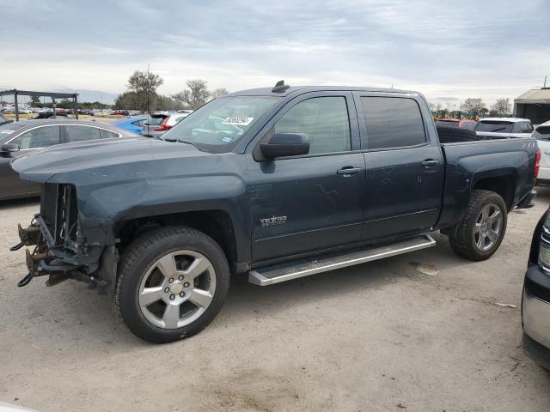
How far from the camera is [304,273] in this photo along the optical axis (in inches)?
154

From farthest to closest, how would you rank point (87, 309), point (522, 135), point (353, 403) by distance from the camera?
point (522, 135)
point (87, 309)
point (353, 403)

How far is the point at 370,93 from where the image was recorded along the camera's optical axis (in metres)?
4.54

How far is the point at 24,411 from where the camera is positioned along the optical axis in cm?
169

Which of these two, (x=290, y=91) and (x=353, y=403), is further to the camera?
(x=290, y=91)

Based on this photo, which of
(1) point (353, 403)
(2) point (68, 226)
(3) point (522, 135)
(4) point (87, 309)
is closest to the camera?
(1) point (353, 403)

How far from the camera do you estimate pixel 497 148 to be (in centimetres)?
537

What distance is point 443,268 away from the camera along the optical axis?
527 centimetres

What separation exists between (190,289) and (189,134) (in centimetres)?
155

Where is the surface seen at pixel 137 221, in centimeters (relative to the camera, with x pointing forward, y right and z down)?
(344, -102, 12)

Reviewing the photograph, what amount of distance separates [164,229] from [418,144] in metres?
2.78

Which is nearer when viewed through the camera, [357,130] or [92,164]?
[92,164]

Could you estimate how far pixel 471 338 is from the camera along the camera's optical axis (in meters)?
3.65

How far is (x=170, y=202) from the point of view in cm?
324

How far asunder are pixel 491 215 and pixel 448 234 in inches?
21.9

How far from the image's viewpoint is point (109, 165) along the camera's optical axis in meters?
3.18

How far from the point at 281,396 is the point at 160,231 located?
56.0 inches

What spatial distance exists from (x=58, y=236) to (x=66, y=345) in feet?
2.66

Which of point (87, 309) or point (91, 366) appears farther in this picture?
point (87, 309)

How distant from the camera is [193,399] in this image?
2.82 meters

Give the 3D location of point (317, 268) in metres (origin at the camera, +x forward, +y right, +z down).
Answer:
(4.01, 0.37, 0.54)

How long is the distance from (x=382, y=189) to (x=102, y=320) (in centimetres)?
272

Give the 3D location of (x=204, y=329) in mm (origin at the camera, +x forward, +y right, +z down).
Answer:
(3656, -552, 972)
